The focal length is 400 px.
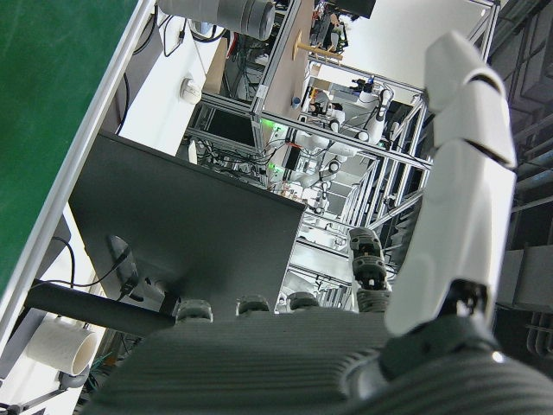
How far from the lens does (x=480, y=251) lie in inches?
3.38

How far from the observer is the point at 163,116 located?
102.2cm

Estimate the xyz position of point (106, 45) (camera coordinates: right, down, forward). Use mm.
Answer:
(-94, -91, 219)

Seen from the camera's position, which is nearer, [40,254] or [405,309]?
[405,309]

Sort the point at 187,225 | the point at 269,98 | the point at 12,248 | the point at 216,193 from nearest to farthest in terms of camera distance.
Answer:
the point at 12,248, the point at 216,193, the point at 187,225, the point at 269,98

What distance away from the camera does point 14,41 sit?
161 millimetres

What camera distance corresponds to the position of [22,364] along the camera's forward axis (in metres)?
0.766

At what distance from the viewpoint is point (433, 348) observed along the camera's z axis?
81mm

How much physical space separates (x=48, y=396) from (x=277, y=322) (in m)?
1.021

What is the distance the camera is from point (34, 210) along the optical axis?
0.674 feet

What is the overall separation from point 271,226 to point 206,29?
80.5 centimetres

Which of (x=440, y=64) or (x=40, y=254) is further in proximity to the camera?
(x=40, y=254)

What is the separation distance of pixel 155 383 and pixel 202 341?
0.062ft

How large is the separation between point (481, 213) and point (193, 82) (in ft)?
3.604

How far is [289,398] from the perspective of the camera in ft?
0.301

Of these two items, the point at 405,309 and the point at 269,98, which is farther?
the point at 269,98

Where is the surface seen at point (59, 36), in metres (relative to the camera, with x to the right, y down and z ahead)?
(-0.101, -0.080, 0.184)

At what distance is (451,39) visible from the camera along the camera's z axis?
11.7 centimetres

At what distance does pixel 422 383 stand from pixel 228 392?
45 millimetres

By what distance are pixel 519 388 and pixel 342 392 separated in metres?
0.031

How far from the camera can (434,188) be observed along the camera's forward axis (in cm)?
9.8

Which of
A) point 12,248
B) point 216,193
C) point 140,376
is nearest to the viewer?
point 140,376

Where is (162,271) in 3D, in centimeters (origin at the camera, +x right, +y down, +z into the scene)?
(-17.4, 9.2, 60.8)
